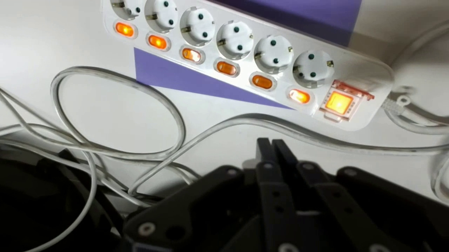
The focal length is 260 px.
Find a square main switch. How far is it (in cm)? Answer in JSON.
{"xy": [339, 102], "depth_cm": 26.4}
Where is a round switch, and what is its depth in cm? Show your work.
Location: (299, 96)
Edge pixels: (290, 91), (309, 101)
Span in the image = sqrt((309 - 290)^2 + (101 - 91)^2) = 21 px
Real span: about 2.3 cm
Distance from the camera = focal length * real span / span in the image = 260 * 2.3 / 21 = 28.5 cm
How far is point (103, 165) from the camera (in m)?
0.451
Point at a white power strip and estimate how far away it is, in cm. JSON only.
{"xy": [377, 77], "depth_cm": 24.3}
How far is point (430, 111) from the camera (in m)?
0.282
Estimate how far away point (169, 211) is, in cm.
9.3
